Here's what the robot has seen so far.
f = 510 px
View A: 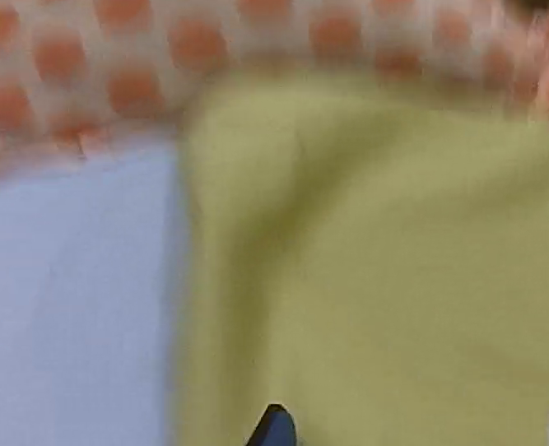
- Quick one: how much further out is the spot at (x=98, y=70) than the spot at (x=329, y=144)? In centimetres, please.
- 4.5 cm
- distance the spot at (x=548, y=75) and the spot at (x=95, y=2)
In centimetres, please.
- 29.7 cm
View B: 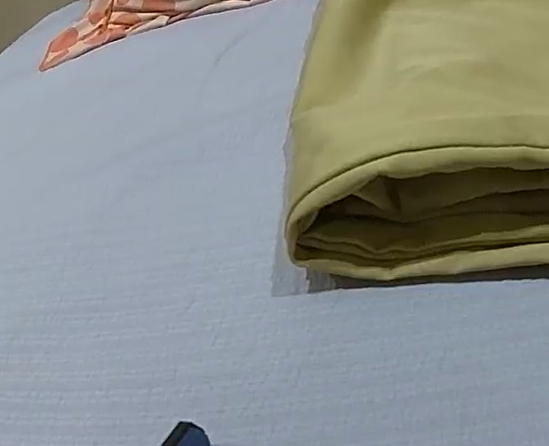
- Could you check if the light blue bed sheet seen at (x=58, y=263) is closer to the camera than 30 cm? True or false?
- true
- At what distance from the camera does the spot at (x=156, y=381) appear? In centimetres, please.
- 13.5 cm
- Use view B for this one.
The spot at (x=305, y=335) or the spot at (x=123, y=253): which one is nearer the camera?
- the spot at (x=305, y=335)
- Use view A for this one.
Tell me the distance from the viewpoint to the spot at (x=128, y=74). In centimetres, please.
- 24.6 cm
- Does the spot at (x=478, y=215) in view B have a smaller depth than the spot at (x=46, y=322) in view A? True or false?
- true
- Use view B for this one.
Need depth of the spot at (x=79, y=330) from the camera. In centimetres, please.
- 15.6 cm
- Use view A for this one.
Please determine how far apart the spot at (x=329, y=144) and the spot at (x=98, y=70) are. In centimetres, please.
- 13.2 cm
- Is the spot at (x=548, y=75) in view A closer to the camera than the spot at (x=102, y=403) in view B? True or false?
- false
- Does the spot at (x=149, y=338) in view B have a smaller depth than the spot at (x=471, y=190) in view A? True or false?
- true
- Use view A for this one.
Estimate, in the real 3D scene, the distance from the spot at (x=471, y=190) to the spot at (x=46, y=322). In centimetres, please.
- 18.4 cm
